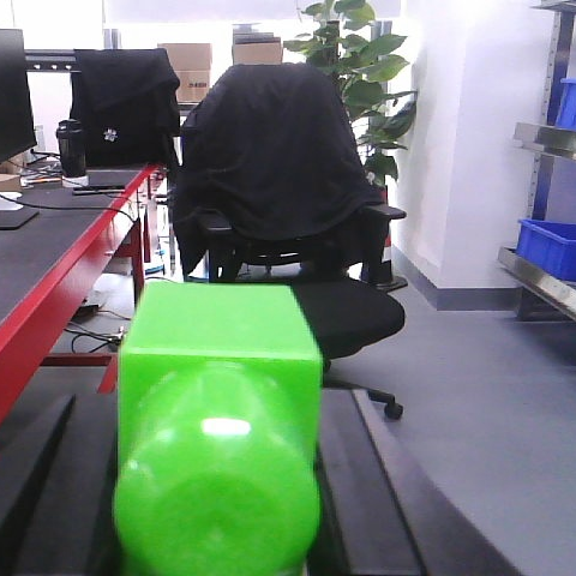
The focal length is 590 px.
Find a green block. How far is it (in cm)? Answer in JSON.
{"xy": [219, 343], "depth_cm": 9.2}
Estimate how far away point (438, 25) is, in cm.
268.1
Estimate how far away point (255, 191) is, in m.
1.92
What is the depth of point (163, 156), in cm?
234.0
